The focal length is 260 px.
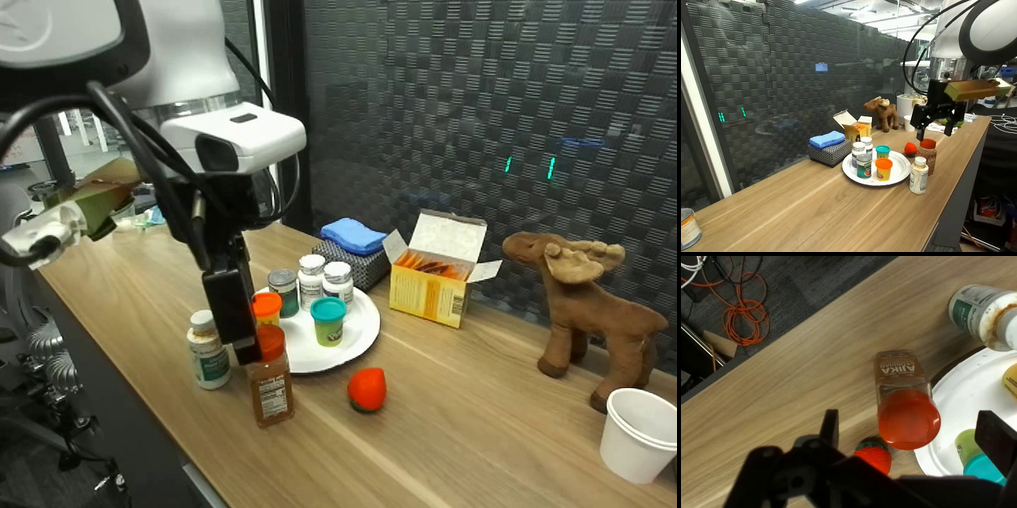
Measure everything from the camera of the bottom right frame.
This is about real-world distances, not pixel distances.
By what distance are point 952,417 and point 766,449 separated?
0.241 metres

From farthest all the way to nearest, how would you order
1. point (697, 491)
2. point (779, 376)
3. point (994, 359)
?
point (697, 491) → point (779, 376) → point (994, 359)

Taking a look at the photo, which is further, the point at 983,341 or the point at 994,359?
the point at 994,359

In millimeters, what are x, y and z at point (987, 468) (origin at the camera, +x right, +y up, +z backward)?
(139, -87, -254)

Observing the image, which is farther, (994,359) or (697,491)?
(697,491)

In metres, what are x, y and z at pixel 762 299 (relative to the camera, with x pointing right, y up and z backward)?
(-0.422, 0.407, -1.287)

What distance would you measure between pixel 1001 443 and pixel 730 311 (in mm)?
1425

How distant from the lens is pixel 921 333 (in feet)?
0.845

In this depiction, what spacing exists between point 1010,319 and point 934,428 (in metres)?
0.085

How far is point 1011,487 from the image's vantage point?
7.9 centimetres

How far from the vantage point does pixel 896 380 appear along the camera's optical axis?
0.644 ft

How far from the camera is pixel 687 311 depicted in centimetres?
133.7

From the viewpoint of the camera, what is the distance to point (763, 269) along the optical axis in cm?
123.1

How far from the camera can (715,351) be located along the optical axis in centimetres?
139.8

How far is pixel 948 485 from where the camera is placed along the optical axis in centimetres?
9.1

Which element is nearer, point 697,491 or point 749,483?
point 749,483

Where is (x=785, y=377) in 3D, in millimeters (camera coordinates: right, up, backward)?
(-70, 4, -288)

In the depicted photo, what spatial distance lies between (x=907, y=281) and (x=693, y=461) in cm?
34.3

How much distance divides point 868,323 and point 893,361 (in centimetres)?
5.1

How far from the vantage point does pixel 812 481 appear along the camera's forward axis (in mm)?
116

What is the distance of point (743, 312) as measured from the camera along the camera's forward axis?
132.1cm

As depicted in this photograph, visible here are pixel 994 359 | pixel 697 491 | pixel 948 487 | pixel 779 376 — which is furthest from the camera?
pixel 697 491

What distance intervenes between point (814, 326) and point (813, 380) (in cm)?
6.0
